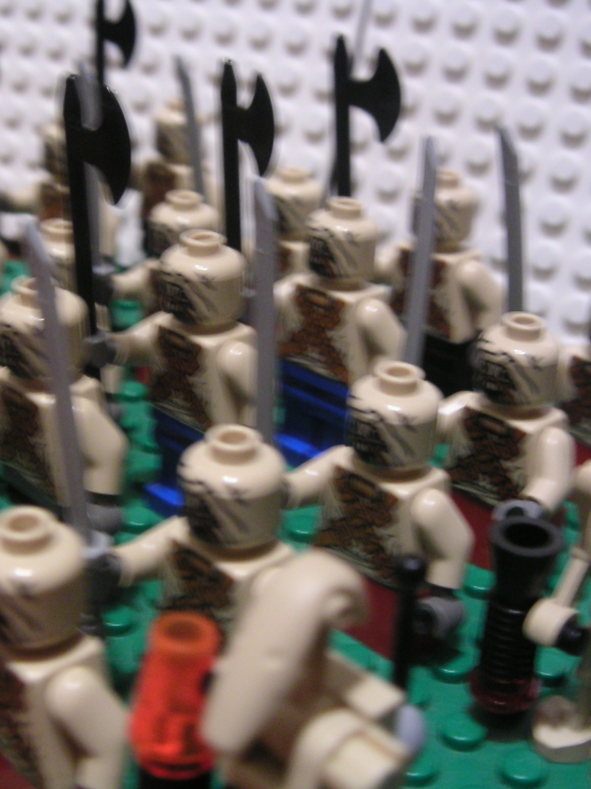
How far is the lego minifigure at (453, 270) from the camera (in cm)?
17.9
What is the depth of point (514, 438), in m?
0.14
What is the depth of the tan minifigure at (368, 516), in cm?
13.0
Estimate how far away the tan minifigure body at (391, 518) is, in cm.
13.0
